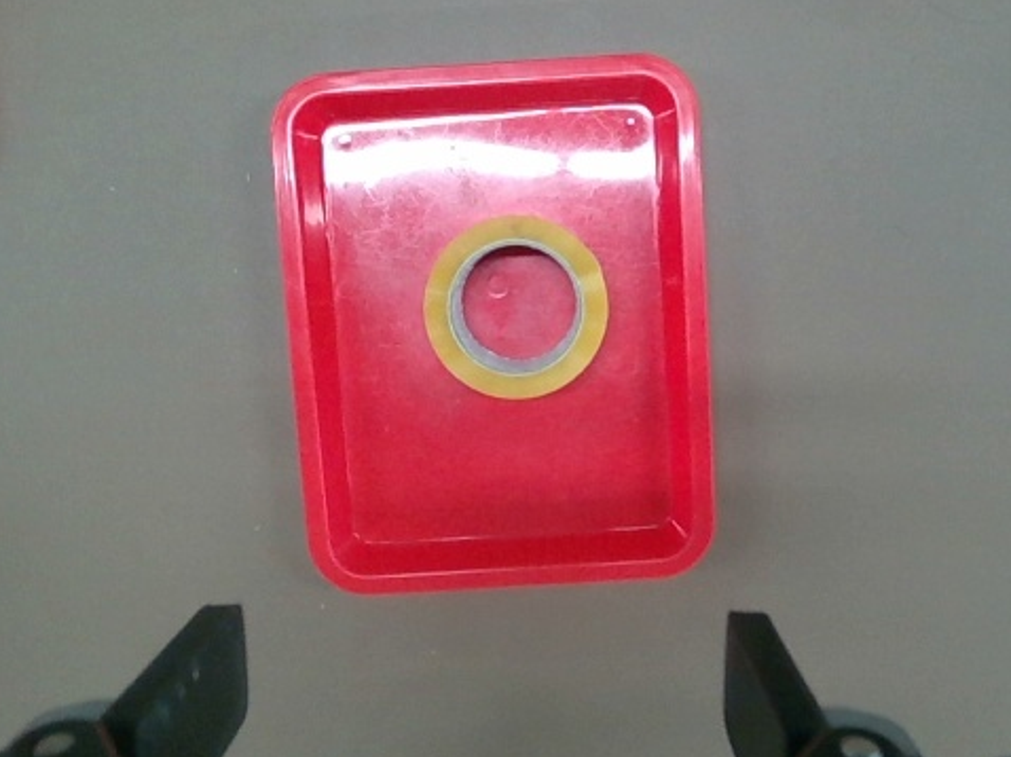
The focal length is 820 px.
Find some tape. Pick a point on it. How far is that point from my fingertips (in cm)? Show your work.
Where the fingertips would meet: pixel (492, 631), depth ≈ 16.4 cm
Tape: pixel (502, 377), depth ≈ 50.2 cm
Forward = object depth − fingertip depth = 50.2 − 16.4 = 33.8 cm
Right of the fingertips ≈ -1.6 cm
Down from the fingertips ≈ -3.3 cm
Total distance = √(forward² + right² + down²) = √(33.8² + (-1.6)² + (-3.3)²) = 34.0 cm
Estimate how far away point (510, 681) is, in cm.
57.3
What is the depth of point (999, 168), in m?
0.54
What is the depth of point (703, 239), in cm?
51.8
